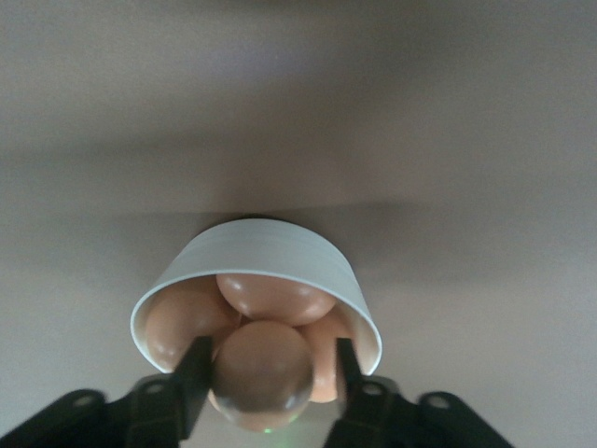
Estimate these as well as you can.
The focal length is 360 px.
Prompt: Give the depth of the egg @ (262, 371) relative to the camera. Measure in cm. Just the number.
Response: 13.7

Prompt: What is the range offset of the white bowl @ (256, 250) behind the point at (439, 406), in cm? Just the number.
Response: 4.5

Prompt: camera to the point at (368, 129) distance pls
Measure in cm. Just the number.
Response: 14.5

